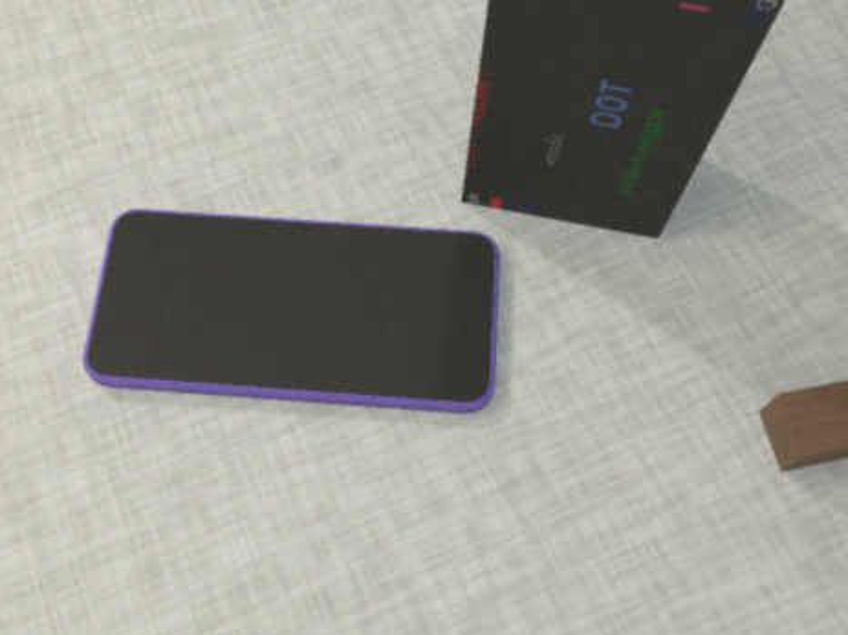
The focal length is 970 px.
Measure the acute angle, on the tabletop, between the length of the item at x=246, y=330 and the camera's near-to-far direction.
89°
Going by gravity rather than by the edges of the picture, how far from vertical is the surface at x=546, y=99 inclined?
0°
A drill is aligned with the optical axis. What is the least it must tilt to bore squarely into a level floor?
24°
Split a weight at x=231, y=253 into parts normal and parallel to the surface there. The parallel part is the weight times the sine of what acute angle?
0°
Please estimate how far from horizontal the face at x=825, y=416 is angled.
0°
